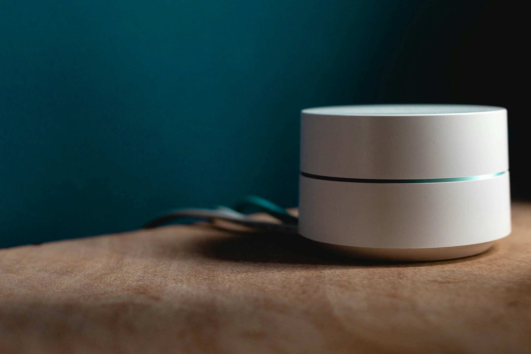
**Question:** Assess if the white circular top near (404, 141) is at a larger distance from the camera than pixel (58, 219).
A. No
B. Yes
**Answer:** A

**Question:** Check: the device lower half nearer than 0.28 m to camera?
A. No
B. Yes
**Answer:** A

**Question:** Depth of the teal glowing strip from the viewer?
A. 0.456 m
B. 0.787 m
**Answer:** A

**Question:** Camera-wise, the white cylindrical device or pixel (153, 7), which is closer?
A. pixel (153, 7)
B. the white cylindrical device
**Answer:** B

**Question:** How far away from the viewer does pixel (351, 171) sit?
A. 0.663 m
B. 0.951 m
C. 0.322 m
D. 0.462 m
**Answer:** D

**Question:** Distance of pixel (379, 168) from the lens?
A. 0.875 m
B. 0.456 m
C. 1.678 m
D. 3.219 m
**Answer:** B

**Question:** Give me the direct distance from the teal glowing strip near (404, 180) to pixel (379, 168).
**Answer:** 0.014 m

